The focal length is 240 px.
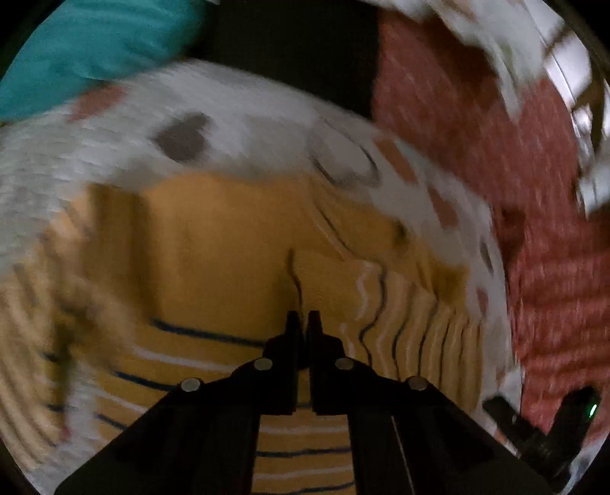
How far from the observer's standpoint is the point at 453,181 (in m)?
0.437

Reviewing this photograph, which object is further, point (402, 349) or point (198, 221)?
point (402, 349)

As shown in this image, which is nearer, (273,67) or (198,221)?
(198,221)

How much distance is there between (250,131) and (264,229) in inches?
5.96

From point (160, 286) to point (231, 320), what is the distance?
0.052 meters

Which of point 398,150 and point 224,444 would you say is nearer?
point 224,444

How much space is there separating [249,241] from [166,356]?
3.84 inches

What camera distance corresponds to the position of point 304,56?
11.49 inches

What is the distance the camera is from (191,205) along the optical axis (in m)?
0.154

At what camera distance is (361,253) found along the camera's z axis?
0.218 meters

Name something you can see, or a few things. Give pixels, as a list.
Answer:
- teal cloth (88,49)

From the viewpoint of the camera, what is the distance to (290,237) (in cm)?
18.1

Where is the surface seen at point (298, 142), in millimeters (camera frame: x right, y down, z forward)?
(-6, -140, 267)

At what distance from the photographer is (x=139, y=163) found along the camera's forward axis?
179 millimetres

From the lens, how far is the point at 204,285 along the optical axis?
0.467 ft

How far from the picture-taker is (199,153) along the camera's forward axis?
21.0 centimetres

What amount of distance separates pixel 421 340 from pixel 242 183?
225 mm

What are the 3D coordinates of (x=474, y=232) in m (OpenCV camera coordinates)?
(0.368, -0.052, 0.404)
